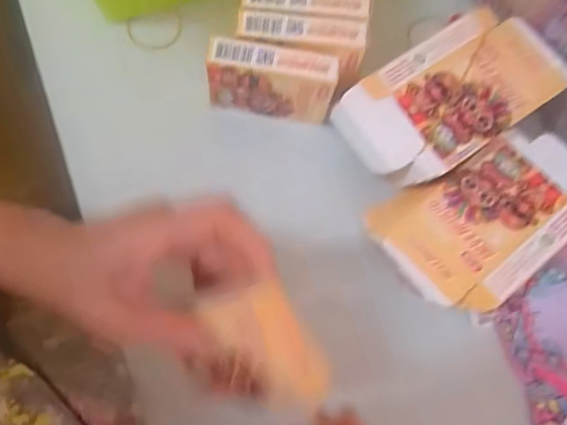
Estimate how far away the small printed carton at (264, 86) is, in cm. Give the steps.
Endpoints: (206, 69), (335, 92)
Physical span ≈ 9.5 cm
Span in the image = √((335 − 206)² + (92 − 69)²) = 131 px
Focal length ≈ 480 px
Depth = focal length × physical span / span in the image = 480 × 9.5 / 131 = 34.8 cm
